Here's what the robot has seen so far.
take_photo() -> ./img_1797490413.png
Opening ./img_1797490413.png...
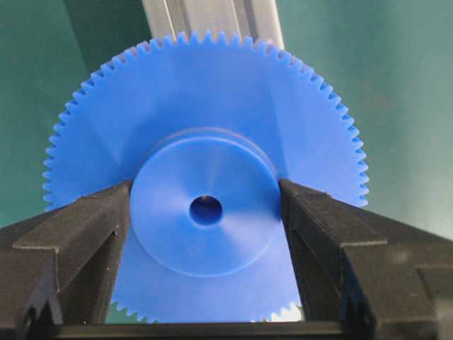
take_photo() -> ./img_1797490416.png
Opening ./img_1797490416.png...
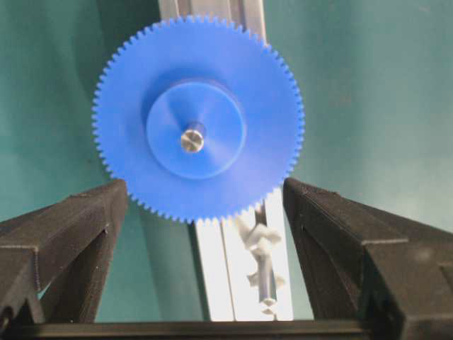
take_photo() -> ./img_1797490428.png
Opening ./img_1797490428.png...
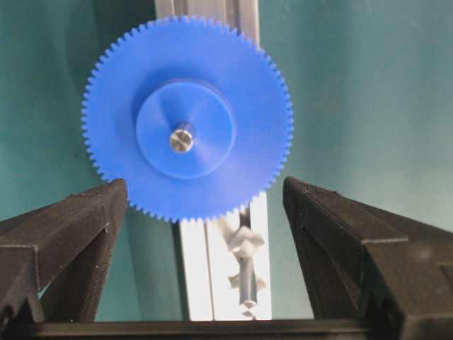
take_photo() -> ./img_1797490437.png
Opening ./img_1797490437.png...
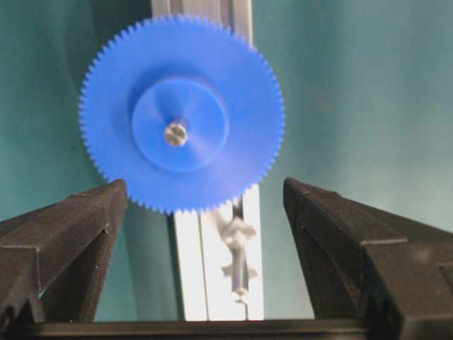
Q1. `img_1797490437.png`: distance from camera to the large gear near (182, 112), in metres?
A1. around 0.248 m

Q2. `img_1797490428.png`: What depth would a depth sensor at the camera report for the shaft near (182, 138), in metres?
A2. around 0.228 m

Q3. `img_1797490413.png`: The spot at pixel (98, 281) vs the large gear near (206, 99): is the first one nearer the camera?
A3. yep

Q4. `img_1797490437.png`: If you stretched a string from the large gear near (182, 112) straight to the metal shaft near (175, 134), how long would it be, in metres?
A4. around 0.019 m

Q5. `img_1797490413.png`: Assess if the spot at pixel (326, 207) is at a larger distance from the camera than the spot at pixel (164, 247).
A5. nope

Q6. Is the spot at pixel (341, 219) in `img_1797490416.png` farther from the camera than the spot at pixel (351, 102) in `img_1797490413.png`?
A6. nope

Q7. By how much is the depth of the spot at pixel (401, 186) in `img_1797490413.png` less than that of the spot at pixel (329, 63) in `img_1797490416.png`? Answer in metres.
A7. 0.040 m

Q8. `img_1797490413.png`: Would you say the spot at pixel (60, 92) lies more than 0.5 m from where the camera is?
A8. nope

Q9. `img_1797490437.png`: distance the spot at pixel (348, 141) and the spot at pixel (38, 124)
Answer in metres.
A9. around 0.213 m

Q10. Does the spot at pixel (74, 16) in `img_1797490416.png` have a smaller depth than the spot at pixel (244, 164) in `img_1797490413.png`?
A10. nope

